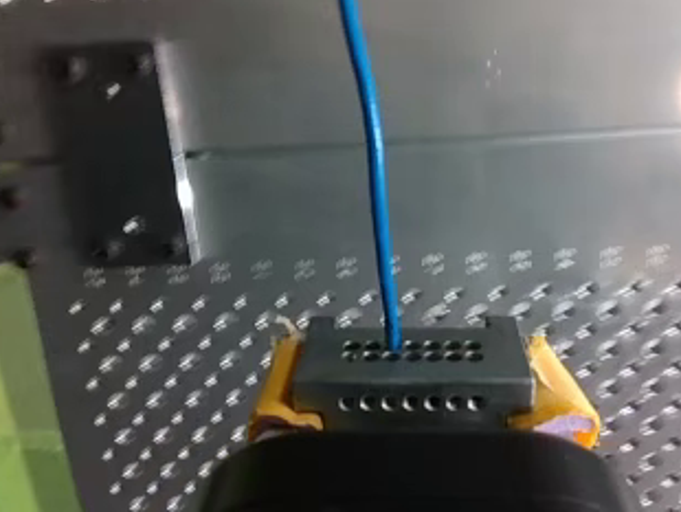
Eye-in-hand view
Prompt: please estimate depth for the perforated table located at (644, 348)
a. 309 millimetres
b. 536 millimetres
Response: a

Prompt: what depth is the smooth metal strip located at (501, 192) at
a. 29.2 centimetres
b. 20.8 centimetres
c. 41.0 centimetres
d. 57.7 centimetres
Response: a

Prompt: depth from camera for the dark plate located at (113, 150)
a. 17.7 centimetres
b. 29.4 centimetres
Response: b

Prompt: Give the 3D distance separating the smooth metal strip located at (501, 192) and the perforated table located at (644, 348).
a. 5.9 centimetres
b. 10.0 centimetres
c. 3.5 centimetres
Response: b

